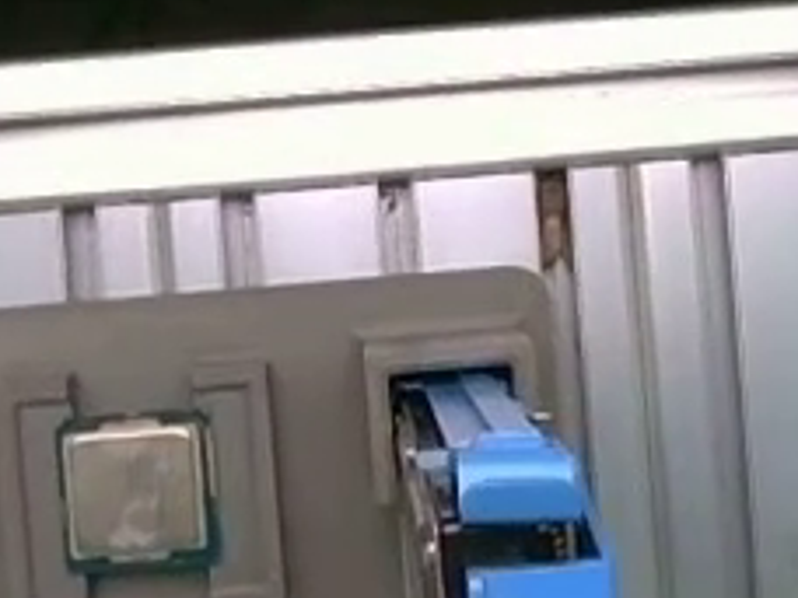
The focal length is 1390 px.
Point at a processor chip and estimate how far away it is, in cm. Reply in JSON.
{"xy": [134, 473], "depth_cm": 32.6}
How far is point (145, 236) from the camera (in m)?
0.348
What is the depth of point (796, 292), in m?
0.355
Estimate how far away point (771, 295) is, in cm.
35.5
